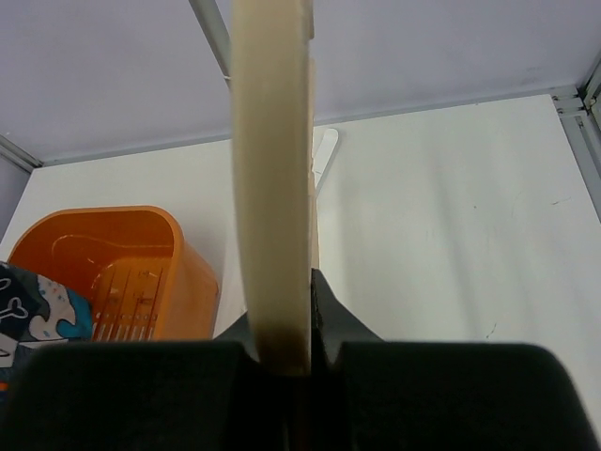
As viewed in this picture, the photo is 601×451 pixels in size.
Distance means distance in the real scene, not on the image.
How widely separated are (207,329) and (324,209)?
0.269m

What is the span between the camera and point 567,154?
57.6 centimetres

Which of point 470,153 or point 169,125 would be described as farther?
point 169,125

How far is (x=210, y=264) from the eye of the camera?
0.633m

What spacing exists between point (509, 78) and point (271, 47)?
0.723 metres

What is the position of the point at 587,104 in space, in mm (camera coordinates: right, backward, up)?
(488, -627, 215)

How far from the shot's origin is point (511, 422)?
0.030m

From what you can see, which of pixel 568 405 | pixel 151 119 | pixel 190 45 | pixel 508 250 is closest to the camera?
pixel 568 405

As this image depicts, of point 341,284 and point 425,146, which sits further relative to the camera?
point 425,146

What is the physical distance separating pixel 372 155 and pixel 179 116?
0.392m

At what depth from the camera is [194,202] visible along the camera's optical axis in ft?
2.314

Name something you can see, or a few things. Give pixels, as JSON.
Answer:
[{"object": "hanger", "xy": [273, 188]}]

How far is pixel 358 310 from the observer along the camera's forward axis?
53.9cm

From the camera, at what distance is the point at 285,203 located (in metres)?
0.060

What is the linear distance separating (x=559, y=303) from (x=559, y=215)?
135mm

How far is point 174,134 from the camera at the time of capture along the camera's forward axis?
0.785 metres

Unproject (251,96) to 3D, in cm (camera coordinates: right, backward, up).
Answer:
(-0.8, -5.5, 2.0)

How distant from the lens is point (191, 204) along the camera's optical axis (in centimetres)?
70.5
